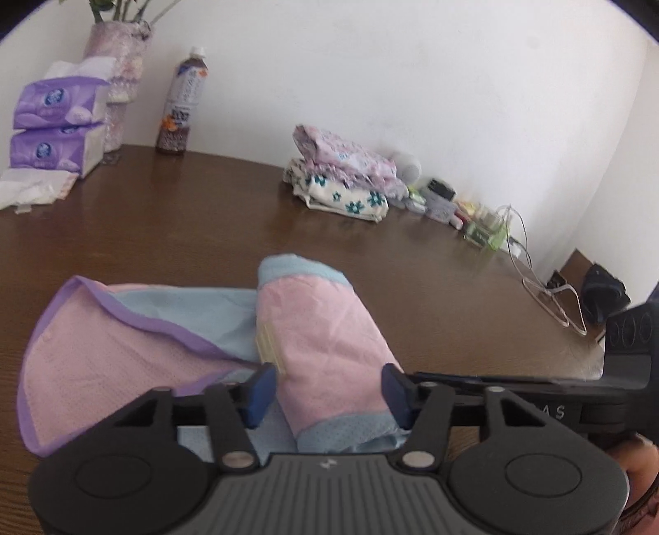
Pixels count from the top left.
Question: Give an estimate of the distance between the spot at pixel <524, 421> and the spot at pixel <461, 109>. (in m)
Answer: 0.867 m

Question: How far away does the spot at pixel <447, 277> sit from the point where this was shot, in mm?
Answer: 480 mm

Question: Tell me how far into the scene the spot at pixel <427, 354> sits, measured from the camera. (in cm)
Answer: 29.1 cm

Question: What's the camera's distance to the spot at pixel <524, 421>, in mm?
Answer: 74 mm

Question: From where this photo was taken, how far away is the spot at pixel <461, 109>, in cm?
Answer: 66.8 cm

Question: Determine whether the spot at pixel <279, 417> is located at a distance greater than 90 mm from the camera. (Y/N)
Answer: Y

